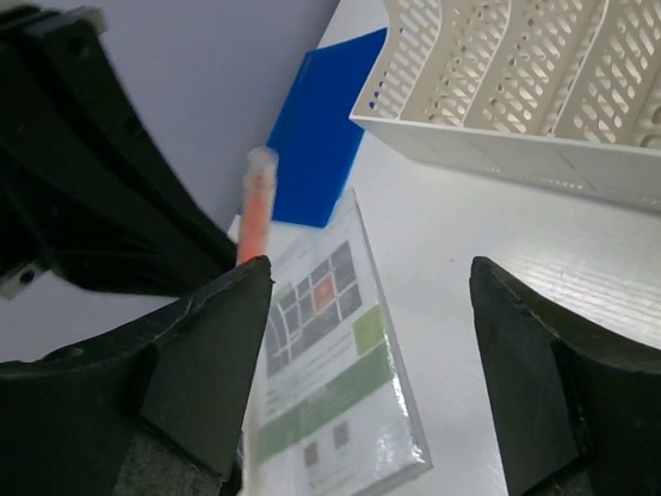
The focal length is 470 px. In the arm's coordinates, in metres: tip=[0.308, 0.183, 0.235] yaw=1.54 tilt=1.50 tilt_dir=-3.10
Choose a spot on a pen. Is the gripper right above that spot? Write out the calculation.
Pen: pixel (254, 210)
Going straight down, the gripper lands at: (640, 388)
Error right in the picture ≈ -0.014 m
Error up in the picture ≈ 0.010 m
Picture right, in the arm's axes = (cos(yaw), sin(yaw)) = (cos(1.54), sin(1.54)) = (0.031, 1.000)
Picture up, in the arm's axes = (-sin(yaw), cos(yaw)) = (-1.000, 0.031)
Move = error right × picture right + error up × picture up = -0.014 × (0.031, 1.000) + 0.010 × (-1.000, 0.031) = (-0.010, -0.014) m
New position = tip + move = (0.308, 0.183) + (-0.010, -0.014) = (0.298, 0.169) m
Length of the move = √((-0.010)² + (-0.014)²) = 0.017 m
Lined up (within 0.02 m)? 0.017 < 0.02, so yes
